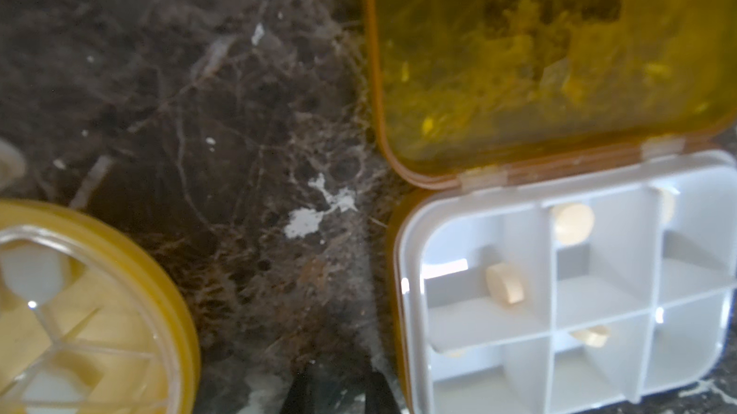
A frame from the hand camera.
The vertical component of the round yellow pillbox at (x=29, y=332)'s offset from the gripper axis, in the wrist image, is 3 cm up.
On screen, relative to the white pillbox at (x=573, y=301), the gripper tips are lower.
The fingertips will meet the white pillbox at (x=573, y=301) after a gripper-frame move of 7 cm to the right, 3 cm up and 1 cm forward.
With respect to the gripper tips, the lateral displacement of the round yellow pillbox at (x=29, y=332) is 7 cm to the left.
